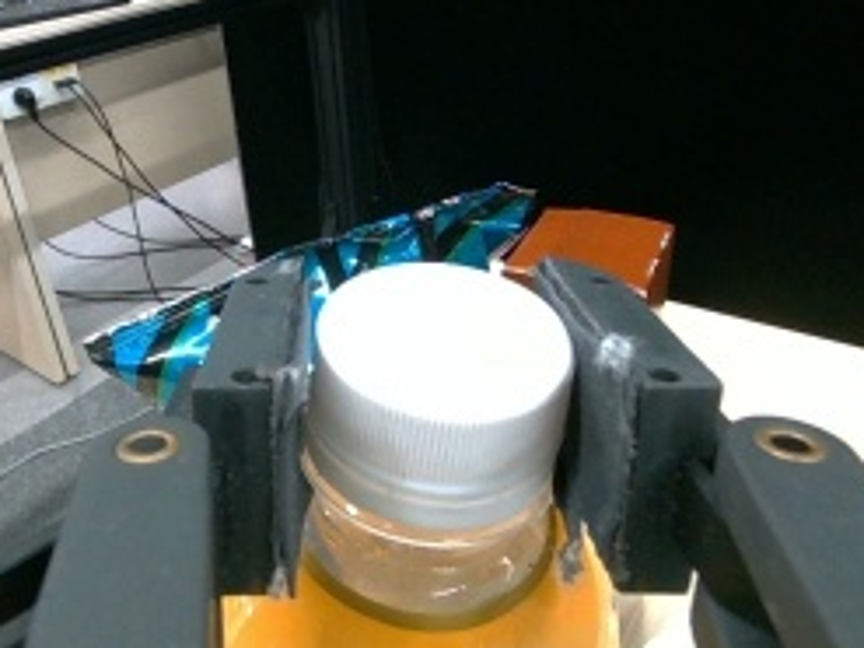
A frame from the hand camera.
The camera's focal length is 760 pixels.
Any idea how wide the white cap at (x=438, y=390) is? about 27 mm
Find the distance between the bottle at (x=438, y=600) and the camera. about 83 mm
For the log: distance between the bottle at (x=438, y=600) and the white cap at (x=438, y=390)? about 24 mm
Estimate depth: the white cap at (x=438, y=390). about 78 mm
